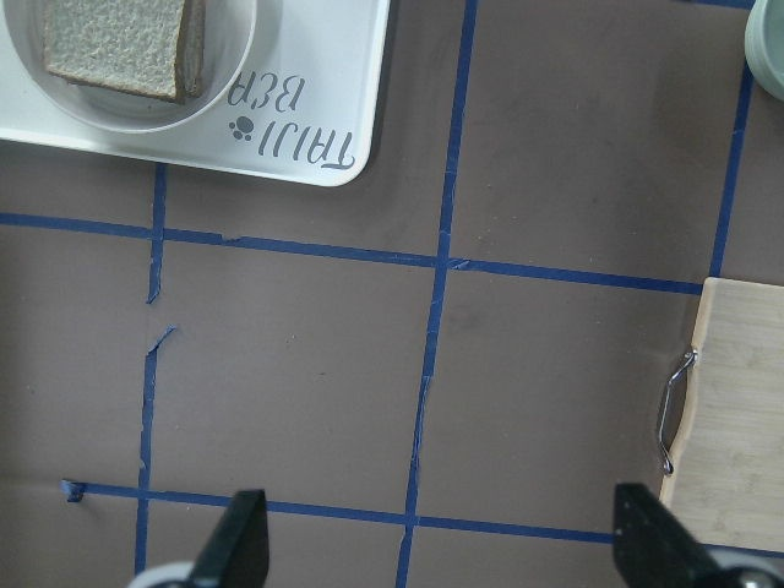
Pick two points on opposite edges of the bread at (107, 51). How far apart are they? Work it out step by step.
True span ≈ 11.5 cm
Edges: (44, 51), (201, 51)
Apparent span = 201 - 44 = 157 px
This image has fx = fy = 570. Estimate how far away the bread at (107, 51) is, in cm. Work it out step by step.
Distance = focal length * true span / apparent span = 570 * 11.5 / 157 = 41.8 cm
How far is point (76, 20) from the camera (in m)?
0.426
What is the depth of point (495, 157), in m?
0.476
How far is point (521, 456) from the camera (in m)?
0.512
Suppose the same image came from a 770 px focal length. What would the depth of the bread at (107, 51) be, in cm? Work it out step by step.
Distance = focal length * true span / apparent span = 770 * 11.5 / 157 = 56.4 cm
